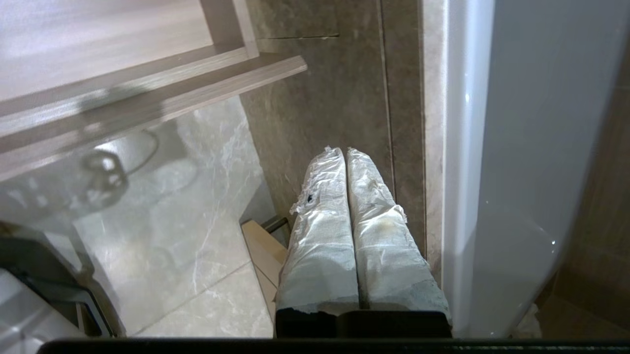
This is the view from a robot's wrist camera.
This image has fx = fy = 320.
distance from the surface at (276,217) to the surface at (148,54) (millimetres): 699
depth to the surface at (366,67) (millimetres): 422
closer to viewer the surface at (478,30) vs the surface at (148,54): surface at (478,30)
